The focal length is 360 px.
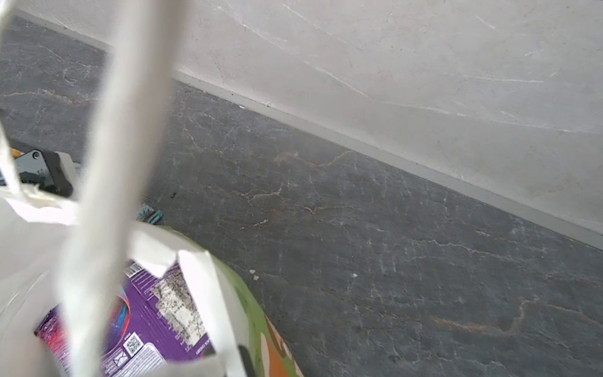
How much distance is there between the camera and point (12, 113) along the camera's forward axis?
1.419 ft

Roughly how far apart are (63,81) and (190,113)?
0.688 feet

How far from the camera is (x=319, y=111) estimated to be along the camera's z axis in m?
0.527

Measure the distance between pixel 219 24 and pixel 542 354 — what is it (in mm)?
498

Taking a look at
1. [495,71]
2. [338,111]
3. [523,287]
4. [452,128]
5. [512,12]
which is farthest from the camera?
[338,111]

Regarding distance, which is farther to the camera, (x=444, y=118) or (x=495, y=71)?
(x=444, y=118)

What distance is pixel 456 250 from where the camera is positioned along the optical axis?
0.457 meters

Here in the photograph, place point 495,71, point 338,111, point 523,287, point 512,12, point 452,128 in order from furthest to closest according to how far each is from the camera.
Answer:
point 338,111, point 452,128, point 523,287, point 495,71, point 512,12

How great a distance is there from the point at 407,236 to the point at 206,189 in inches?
9.54

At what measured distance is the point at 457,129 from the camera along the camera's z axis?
1.589 ft

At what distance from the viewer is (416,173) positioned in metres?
0.526

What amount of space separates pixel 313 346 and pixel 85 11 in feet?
1.910

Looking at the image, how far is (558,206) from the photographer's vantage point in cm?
52.0

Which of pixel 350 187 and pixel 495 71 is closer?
pixel 495 71

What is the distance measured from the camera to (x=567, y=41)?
381 millimetres

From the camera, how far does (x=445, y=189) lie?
1.646 ft

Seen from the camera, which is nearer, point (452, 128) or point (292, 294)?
point (292, 294)

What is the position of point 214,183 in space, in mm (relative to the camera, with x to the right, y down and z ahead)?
(-113, -6, 439)

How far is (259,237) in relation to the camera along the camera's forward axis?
414 mm

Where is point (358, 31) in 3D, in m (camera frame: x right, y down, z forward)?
(0.062, -0.172, 0.428)

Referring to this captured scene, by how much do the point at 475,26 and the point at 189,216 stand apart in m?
0.356

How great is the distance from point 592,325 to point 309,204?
299 mm

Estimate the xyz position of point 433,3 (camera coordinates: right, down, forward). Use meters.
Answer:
(0.129, -0.178, 0.385)
